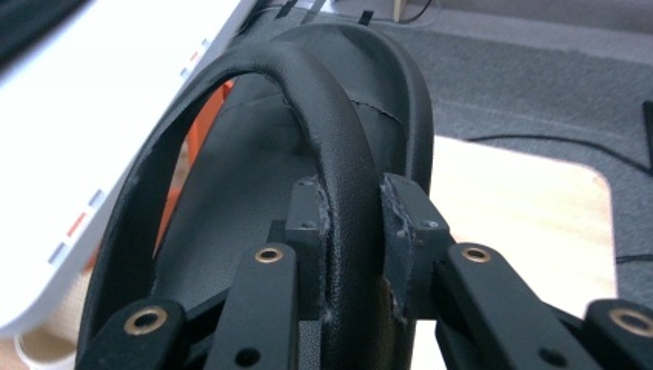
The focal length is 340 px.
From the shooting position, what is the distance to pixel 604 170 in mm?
1024

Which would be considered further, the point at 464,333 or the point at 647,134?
the point at 647,134

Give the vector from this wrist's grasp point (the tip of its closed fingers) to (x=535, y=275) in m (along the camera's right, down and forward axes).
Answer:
(0.166, 0.069, 0.165)

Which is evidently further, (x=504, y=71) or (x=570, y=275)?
(x=504, y=71)

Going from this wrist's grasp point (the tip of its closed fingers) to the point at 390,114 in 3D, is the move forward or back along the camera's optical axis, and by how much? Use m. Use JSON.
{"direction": "forward", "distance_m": 0.051}

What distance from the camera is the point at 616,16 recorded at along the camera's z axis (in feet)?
4.45

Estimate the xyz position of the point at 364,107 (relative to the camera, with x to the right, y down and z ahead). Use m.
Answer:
(0.020, -0.040, 0.171)

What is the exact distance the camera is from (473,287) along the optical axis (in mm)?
60

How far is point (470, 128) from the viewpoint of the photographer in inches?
45.14

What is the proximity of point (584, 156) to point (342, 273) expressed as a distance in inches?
50.17

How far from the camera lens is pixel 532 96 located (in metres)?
1.19

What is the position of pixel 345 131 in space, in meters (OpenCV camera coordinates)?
(0.006, -0.015, 0.097)

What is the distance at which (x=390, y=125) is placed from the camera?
161 mm

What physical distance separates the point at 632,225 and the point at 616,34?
33.15 inches

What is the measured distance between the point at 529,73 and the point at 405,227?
4.771ft

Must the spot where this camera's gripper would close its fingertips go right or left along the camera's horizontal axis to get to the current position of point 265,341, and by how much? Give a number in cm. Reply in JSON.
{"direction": "left", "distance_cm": 1.8}

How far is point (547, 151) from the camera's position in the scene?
1075mm

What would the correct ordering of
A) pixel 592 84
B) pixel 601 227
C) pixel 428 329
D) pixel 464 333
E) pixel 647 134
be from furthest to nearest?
pixel 592 84 > pixel 647 134 > pixel 601 227 > pixel 428 329 > pixel 464 333

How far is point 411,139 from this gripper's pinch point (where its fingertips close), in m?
0.05

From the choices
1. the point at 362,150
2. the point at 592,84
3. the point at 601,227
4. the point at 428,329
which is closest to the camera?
the point at 362,150

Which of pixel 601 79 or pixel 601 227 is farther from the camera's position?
pixel 601 79

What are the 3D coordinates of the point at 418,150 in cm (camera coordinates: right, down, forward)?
(3.8, -1.4, 13.6)

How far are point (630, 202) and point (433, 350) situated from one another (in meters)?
1.07

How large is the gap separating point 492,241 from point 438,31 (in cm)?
136.3

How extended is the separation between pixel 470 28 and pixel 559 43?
0.34 meters

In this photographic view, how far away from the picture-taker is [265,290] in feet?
0.20

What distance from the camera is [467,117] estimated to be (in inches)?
46.16
